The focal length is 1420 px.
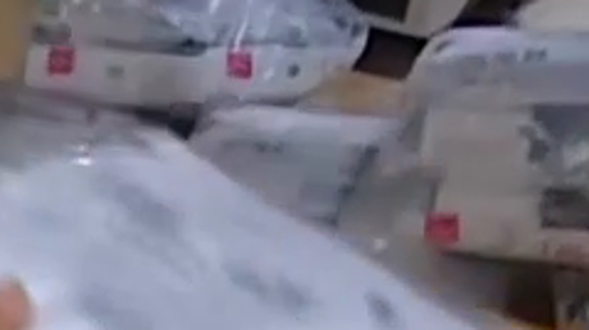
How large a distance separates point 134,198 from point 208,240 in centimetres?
3.3

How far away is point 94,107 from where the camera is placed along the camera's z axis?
756 mm

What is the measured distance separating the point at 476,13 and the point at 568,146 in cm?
44.3

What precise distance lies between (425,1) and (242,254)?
1.886 ft

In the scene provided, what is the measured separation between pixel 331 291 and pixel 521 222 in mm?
233

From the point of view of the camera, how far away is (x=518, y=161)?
618 millimetres

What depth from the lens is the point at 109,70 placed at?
0.761 metres

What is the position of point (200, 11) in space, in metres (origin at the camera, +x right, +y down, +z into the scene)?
(-0.052, -0.085, 0.781)

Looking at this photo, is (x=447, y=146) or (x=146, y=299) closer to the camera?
(x=146, y=299)

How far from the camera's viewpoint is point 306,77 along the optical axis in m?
0.781

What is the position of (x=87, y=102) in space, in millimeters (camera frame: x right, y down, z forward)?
(-111, -34, 757)

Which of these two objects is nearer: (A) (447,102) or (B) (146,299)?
(B) (146,299)

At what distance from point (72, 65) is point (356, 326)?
0.389 metres

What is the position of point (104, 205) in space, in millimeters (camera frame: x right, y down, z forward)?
(-59, 13, 442)

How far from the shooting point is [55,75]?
0.745 meters

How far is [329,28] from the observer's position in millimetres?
788

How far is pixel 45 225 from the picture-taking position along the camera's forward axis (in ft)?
1.401

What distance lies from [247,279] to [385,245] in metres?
0.228

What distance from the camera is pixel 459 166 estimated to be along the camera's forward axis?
62.4 centimetres

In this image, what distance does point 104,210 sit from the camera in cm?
43.9
